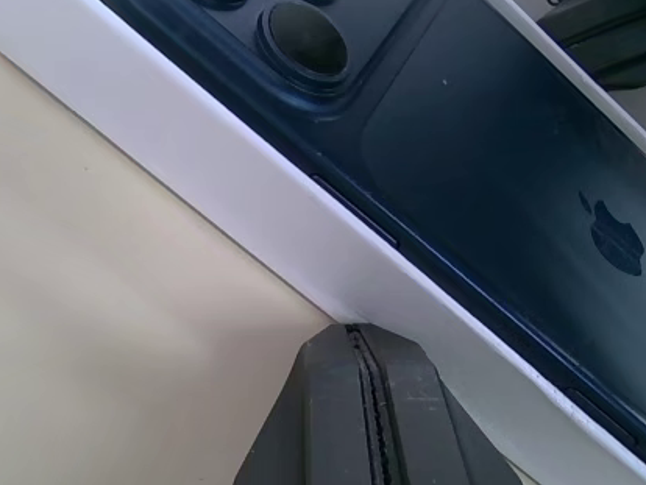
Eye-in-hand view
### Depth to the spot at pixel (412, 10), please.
12.0cm

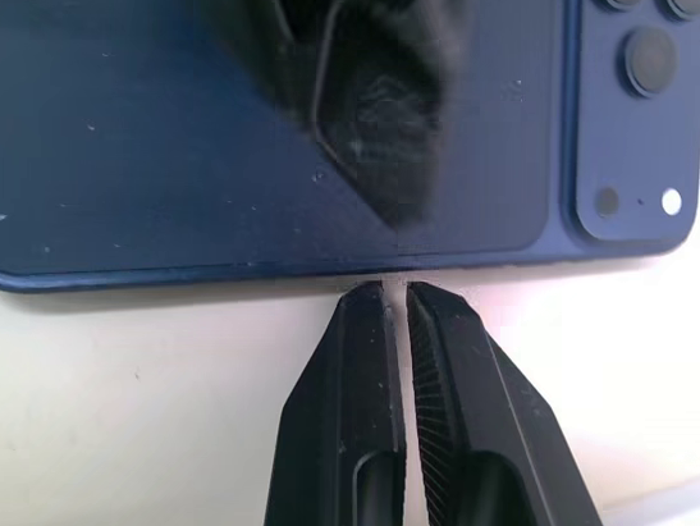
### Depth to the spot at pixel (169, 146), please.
8.1cm

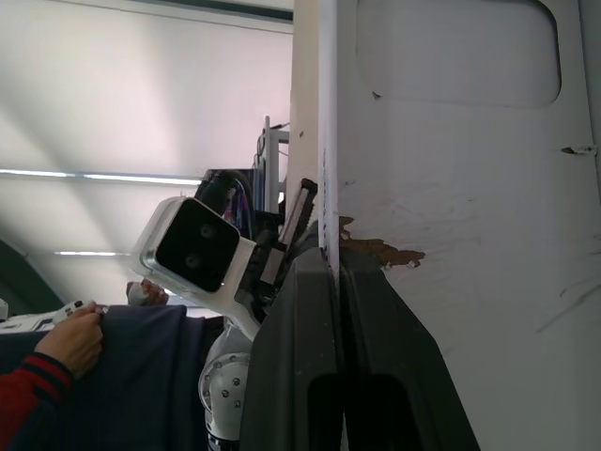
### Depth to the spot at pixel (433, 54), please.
12.6cm

